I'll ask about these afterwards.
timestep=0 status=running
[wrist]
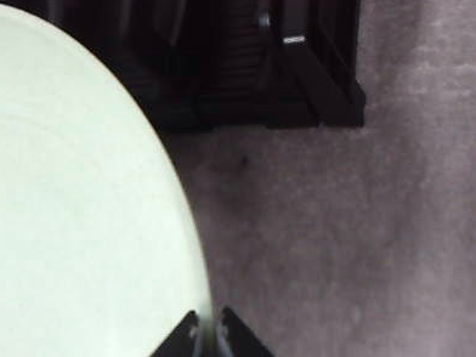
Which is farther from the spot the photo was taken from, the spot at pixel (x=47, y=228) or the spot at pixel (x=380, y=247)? spot at pixel (x=380, y=247)
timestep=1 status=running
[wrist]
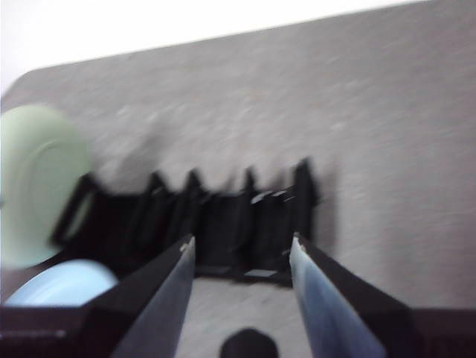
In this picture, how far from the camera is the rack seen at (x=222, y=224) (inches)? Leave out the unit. 16.5
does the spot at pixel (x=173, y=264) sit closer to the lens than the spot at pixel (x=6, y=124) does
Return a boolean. true
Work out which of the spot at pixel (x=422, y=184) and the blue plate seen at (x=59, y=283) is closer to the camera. spot at pixel (x=422, y=184)
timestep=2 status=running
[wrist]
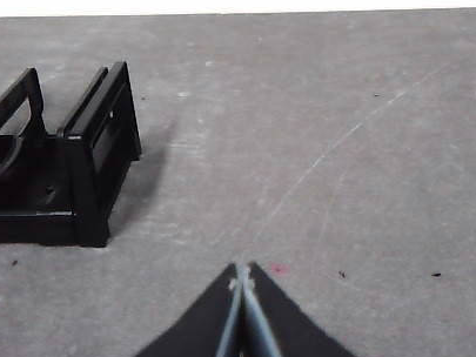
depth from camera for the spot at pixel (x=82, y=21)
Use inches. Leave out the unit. 29.1
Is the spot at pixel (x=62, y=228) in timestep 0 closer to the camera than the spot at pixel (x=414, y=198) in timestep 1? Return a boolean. true
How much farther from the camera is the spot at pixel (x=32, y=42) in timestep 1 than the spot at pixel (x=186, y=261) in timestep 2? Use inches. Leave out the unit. 19.9
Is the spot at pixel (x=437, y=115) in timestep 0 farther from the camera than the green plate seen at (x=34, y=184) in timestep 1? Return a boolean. false
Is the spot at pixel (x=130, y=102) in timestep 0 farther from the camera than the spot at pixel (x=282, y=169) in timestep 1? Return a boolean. false
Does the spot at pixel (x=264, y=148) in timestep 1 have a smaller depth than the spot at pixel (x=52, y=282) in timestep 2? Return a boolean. false
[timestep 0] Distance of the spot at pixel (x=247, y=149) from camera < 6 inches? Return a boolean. false
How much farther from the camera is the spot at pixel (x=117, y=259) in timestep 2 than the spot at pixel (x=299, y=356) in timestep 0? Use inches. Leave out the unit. 3.7
